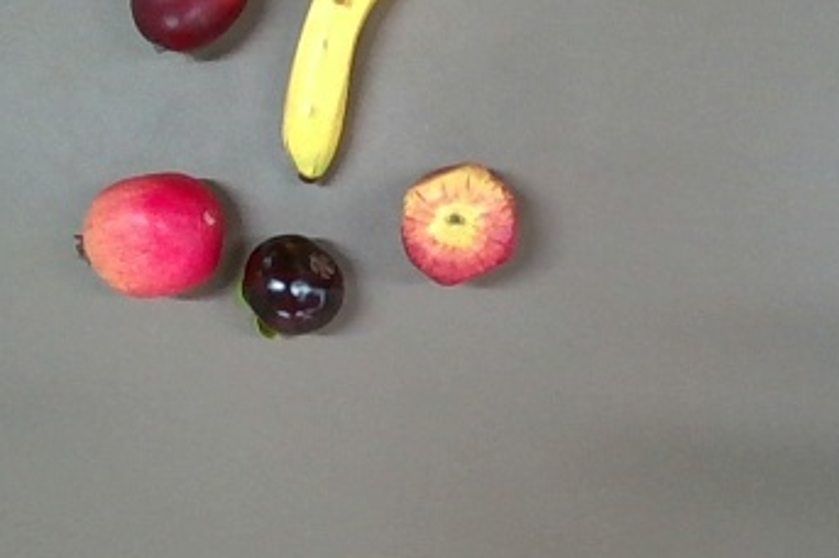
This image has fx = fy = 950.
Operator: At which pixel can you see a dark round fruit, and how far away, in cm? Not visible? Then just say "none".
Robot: <292, 280>, 54.8 centimeters
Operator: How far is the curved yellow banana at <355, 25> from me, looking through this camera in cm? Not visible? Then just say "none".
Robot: Close to 55.1 centimeters.
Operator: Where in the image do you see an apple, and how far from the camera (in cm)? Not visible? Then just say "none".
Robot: <458, 221>, 52.9 centimeters
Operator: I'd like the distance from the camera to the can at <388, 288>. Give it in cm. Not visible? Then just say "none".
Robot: none
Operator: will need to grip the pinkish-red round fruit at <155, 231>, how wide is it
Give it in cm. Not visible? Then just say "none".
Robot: It measures about 8.2 centimeters.
